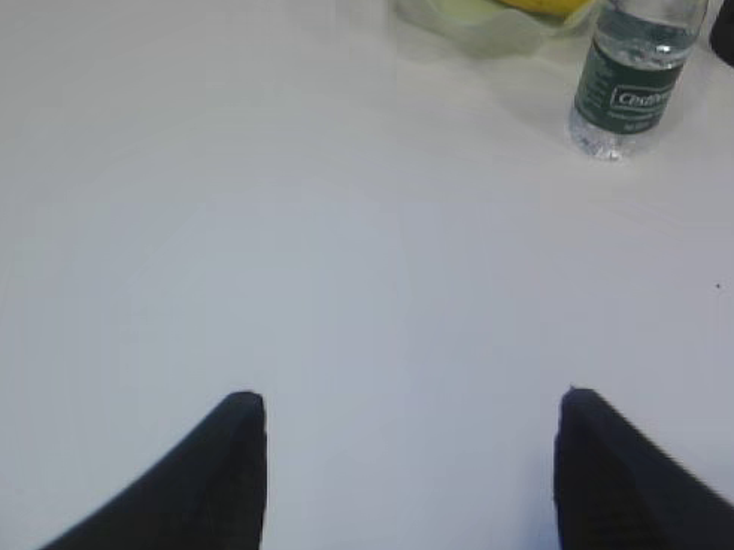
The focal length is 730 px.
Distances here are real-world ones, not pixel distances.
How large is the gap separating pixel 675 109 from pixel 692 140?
0.111 feet

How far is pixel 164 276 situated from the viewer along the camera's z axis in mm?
457

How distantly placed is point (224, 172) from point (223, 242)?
0.06 metres

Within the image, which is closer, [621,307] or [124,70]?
[621,307]

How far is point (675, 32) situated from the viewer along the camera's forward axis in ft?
1.38

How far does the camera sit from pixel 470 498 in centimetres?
37.3

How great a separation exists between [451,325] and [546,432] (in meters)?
0.08

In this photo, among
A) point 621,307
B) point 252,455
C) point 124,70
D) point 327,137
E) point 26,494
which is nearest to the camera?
point 252,455

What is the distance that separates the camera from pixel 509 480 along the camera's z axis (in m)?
0.38

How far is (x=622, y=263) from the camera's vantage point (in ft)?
1.50

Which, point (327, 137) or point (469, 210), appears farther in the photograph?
point (327, 137)

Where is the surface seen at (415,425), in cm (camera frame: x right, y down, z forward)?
(2.6, 8.1, 39.6)

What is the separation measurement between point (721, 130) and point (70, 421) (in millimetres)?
472

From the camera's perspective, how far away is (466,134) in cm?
52.9

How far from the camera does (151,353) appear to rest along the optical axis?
0.42m

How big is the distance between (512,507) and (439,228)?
0.18 meters

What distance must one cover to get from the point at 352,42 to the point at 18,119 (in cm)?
25.6

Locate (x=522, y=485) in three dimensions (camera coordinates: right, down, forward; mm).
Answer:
(80, 107, 377)

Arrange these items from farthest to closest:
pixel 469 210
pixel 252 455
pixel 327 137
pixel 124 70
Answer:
pixel 124 70 > pixel 327 137 > pixel 469 210 > pixel 252 455

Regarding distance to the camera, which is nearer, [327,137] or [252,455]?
[252,455]

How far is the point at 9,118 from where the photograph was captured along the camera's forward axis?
0.54m

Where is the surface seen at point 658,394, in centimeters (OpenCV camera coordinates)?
(16.2, 6.6, 40.5)

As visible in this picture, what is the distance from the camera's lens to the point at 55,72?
569 mm
